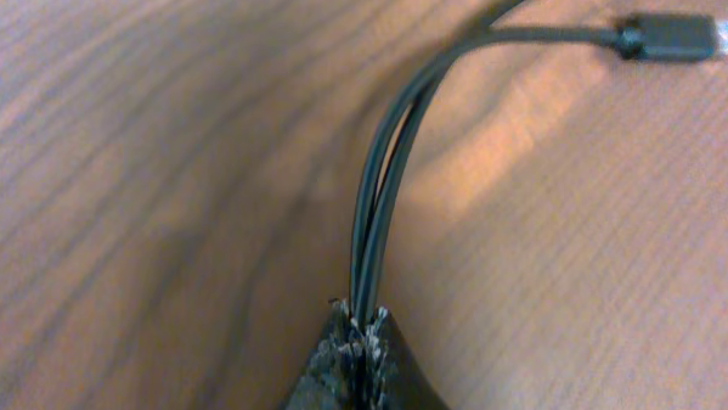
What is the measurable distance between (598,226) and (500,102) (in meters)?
0.048

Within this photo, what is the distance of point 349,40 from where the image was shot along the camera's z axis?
0.436 ft

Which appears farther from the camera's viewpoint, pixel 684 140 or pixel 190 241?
pixel 684 140

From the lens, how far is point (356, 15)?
137 millimetres

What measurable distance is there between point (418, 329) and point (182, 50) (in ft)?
0.375

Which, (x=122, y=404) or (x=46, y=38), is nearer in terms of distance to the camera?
(x=122, y=404)

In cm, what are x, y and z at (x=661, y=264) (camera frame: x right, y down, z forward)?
(8.5, 1.7, 11.4)

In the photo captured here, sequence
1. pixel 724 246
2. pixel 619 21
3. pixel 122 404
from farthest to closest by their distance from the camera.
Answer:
pixel 619 21 > pixel 724 246 > pixel 122 404

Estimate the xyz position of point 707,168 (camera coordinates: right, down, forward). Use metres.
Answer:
(0.107, -0.011, 0.125)

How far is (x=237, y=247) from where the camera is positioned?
0.353 ft

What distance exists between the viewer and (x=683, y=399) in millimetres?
102

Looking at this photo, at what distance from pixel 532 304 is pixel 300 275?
2.50 inches

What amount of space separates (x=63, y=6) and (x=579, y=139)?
6.98 inches

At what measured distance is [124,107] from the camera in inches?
4.71

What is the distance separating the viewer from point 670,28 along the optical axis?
0.135 meters

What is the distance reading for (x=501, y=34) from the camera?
5.34 inches

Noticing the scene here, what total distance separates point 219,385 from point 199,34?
10.9cm

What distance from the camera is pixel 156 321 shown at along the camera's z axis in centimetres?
10.0

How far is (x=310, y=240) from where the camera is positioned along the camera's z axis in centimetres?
11.0

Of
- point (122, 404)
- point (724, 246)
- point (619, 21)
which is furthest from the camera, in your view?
point (619, 21)

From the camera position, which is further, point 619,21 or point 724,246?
point 619,21

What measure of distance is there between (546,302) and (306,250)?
0.219 ft

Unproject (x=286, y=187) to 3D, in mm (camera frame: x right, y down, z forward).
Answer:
(-23, -5, 114)
